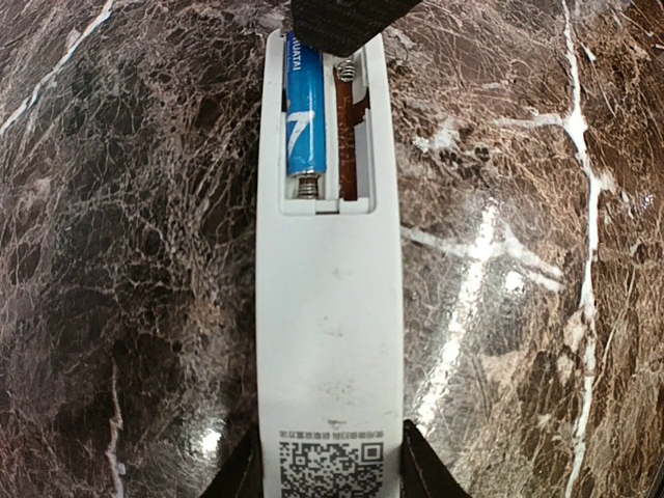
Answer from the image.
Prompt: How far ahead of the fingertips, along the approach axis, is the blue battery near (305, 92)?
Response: 3.4 centimeters

